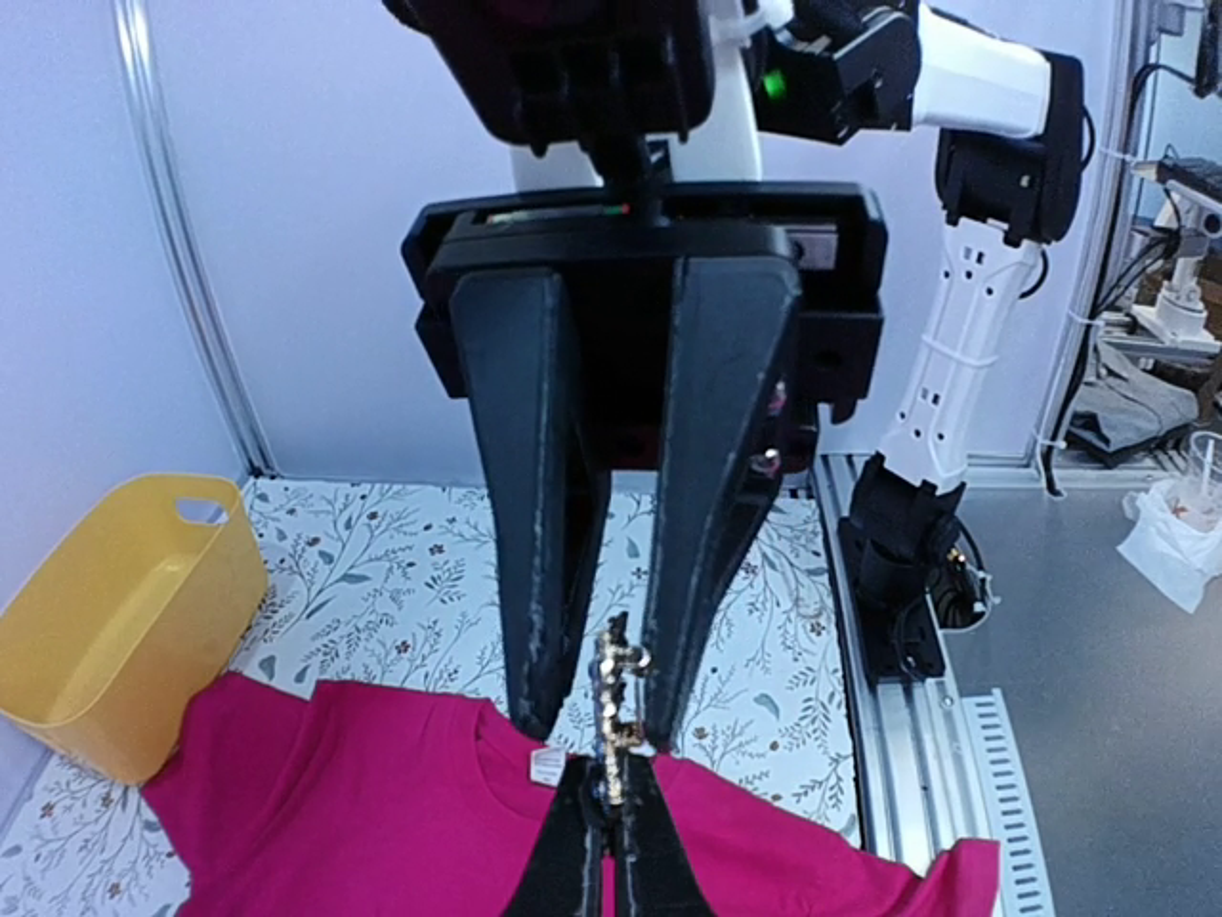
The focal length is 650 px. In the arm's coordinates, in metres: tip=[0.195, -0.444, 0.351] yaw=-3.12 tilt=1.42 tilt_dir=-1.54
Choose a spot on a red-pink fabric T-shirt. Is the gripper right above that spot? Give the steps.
Red-pink fabric T-shirt: at (363, 801)
Where the gripper would land: (608, 779)
Error right in the picture ≈ -0.197 m
Error up in the picture ≈ 0.145 m, after correcting for the viewing angle (in raw pixels, the point is below the landing spot)
Picture right, in the arm's axes = (cos(yaw), sin(yaw)) = (cos(-3.12), sin(-3.12)) = (-1.000, -0.022)
Picture up, in the arm's axes = (-sin(yaw), cos(yaw)) = (0.022, -1.000)
Move = error right × picture right + error up × picture up = -0.197 × (-1.000, -0.022) + 0.145 × (0.022, -1.000) = (0.200, -0.141) m
New position = tip + move = (0.195, -0.444) + (0.200, -0.141) = (0.395, -0.585) m
Distance to move = √(0.200² + (-0.141)²) = 0.245 m
Lined up (within 0.02 m)? 0.245 ≥ 0.02, so no
